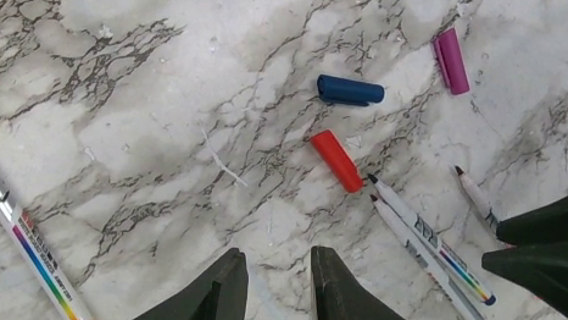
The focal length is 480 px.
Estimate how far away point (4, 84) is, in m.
0.214
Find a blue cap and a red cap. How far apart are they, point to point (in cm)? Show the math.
Blue cap: at (338, 90), depth ≈ 27.2 cm
Red cap: at (324, 142), depth ≈ 27.1 cm
Gap in the image plane ≈ 3.0 cm
Depth gap = 27.2 − 27.1 = 0.1 cm
Straight-line distance = √(gap in the image plane² + depth gap²) = √(3.0² + 0.1²) = 3.0 cm
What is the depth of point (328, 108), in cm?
28.1
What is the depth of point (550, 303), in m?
0.265
